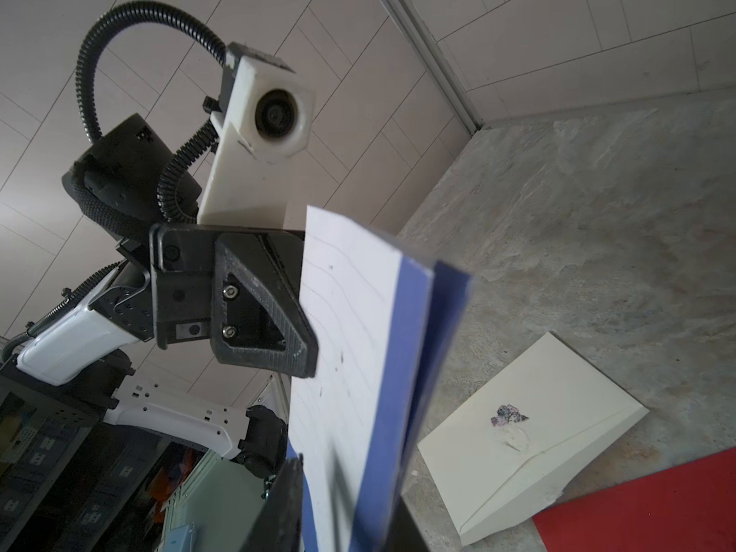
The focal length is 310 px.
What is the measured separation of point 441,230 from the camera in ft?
2.209

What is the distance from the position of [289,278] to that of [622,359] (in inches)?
14.68

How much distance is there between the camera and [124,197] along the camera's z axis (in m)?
0.188

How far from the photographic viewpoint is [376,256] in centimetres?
7.3

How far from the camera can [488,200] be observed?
0.630 m

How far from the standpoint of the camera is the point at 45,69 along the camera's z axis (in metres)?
0.497

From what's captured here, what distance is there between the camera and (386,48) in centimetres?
72.0

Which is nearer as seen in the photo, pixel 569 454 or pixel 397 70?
pixel 569 454

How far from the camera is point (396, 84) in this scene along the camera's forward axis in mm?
751

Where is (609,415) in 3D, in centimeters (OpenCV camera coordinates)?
(23.3, 12.8, 33.0)

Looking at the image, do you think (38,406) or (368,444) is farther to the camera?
(38,406)

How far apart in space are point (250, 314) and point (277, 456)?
434mm

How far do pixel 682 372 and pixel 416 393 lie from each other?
38.2 cm

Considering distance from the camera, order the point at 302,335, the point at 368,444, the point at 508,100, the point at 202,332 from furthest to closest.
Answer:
the point at 508,100
the point at 202,332
the point at 302,335
the point at 368,444

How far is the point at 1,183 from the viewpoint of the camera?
0.505 metres

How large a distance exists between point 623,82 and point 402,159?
399 mm

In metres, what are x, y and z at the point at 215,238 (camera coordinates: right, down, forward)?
(-0.079, -0.018, 0.152)

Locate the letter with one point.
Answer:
[350, 334]
